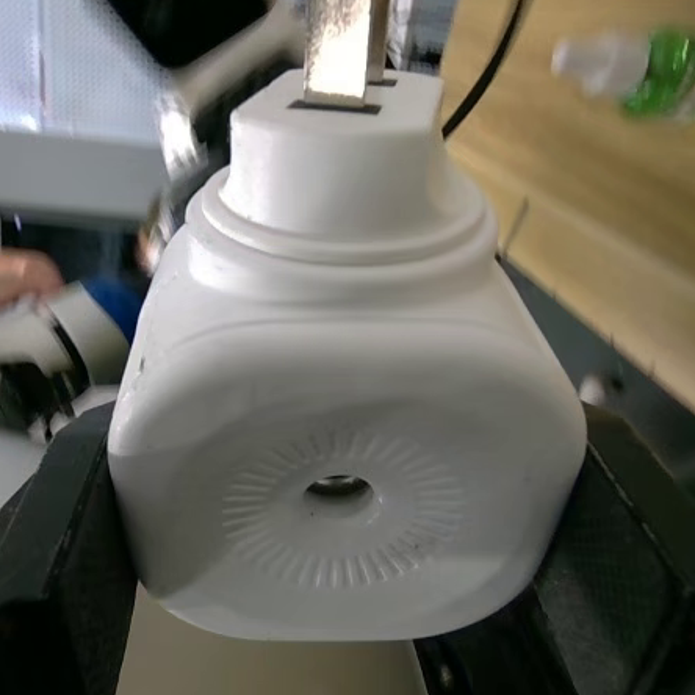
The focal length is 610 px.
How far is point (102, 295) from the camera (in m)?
0.361
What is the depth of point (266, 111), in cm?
6.6
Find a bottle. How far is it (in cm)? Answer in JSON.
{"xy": [664, 75], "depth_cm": 30.1}
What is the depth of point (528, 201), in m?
0.460
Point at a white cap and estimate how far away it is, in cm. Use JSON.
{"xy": [608, 64], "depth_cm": 30.0}
